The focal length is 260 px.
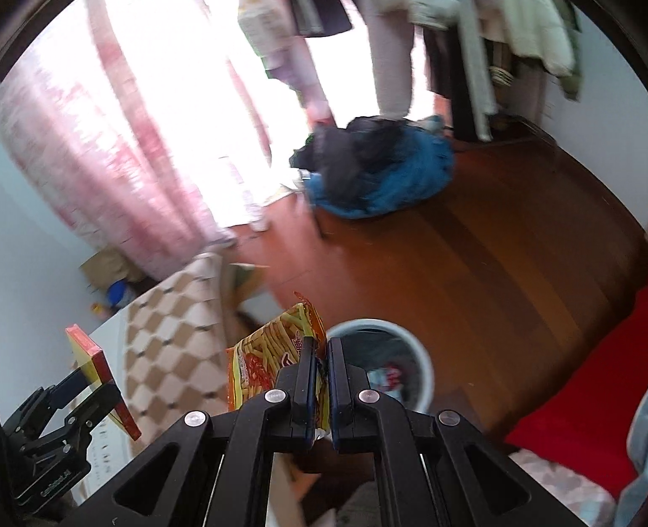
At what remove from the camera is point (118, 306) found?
972 millimetres

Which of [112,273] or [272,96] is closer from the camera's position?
[272,96]

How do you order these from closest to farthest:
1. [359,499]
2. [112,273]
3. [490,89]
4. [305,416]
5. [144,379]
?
1. [305,416]
2. [144,379]
3. [359,499]
4. [490,89]
5. [112,273]

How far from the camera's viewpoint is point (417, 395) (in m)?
0.442

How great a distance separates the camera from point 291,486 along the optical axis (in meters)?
0.250

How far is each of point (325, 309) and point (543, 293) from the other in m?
0.781

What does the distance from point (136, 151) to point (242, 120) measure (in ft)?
1.411

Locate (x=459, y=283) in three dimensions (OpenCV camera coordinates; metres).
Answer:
(0.446, 0.062, 0.768)

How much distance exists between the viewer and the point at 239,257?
110.1 cm

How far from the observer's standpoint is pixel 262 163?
1.037 meters

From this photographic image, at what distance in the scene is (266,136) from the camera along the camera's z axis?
93.9cm

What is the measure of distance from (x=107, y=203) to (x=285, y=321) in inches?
38.50

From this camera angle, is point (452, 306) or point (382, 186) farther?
point (382, 186)

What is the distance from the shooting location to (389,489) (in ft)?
0.127

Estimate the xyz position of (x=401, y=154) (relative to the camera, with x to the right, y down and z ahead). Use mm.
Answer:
(273, -389, 837)

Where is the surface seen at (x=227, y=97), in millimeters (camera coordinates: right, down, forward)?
(-349, -616, 760)

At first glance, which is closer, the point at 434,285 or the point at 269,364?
the point at 269,364

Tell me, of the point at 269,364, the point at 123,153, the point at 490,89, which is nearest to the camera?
the point at 269,364

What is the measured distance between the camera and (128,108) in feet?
1.762

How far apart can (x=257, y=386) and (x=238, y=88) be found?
981 mm

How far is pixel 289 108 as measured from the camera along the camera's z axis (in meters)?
0.898

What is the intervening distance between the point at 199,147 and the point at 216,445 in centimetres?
98.1

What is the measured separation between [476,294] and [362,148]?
61.9cm
